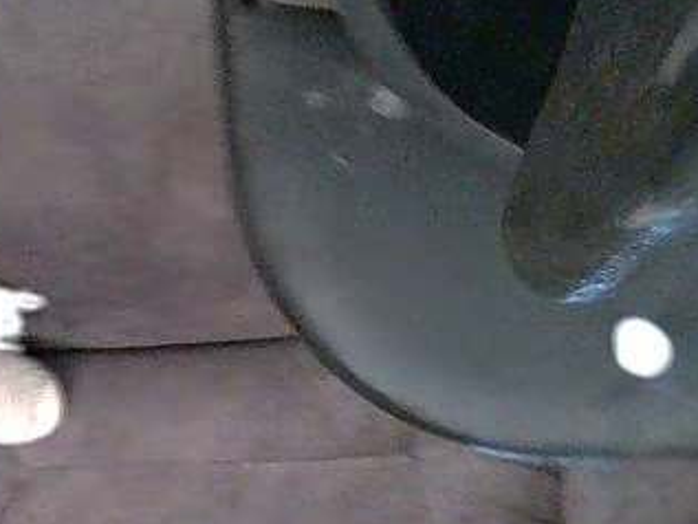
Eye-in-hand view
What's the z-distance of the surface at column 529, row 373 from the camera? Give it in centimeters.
about 35.5 centimeters
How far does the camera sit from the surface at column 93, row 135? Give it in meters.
about 0.619 meters
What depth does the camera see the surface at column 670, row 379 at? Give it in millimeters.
about 354 millimeters
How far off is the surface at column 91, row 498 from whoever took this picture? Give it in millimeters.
about 840 millimeters
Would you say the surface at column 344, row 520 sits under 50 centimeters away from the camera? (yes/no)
no
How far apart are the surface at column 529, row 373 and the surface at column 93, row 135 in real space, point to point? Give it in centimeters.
about 38.9 centimeters
